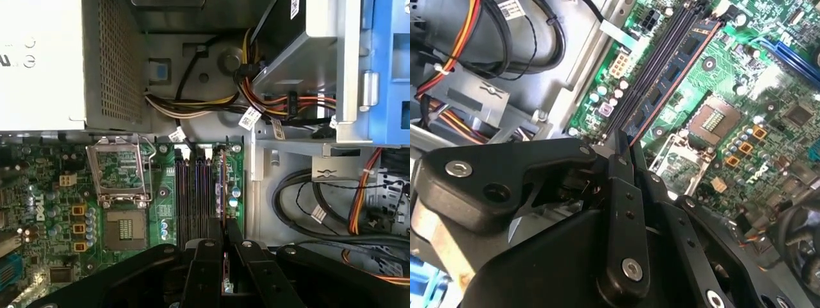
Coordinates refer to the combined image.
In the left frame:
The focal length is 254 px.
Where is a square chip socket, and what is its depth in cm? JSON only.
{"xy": [125, 224], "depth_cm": 25.1}
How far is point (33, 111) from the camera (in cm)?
10.3
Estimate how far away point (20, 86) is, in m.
0.102
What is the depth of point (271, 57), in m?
0.157
